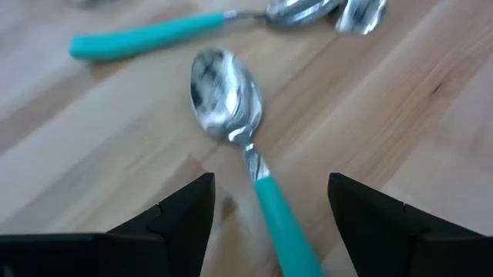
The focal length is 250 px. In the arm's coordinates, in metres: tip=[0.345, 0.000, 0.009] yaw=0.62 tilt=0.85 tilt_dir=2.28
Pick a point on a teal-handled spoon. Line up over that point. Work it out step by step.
Teal-handled spoon: at (247, 146)
Going straight down, the gripper lands at: (272, 190)
Offset right in the picture ≈ -0.014 m
Offset up in the picture ≈ 0.027 m
Picture right, in the arm's axes = (cos(yaw), sin(yaw)) = (cos(0.62), sin(0.62)) = (0.814, 0.581)
Picture up, in the arm's axes = (-sin(yaw), cos(yaw)) = (-0.581, 0.814)
Move = offset right * picture right + offset up * picture up = -0.014 * (0.814, 0.581) + 0.027 * (-0.581, 0.814) = (-0.027, 0.014) m
New position = tip + move = (0.345, 0.000) + (-0.027, 0.014) = (0.318, 0.014) m
Distance to move = sqrt((-0.027)^2 + 0.014^2) = 0.030 m
Already lined up (within 0.02 m)? 0.030 >= 0.02, so no
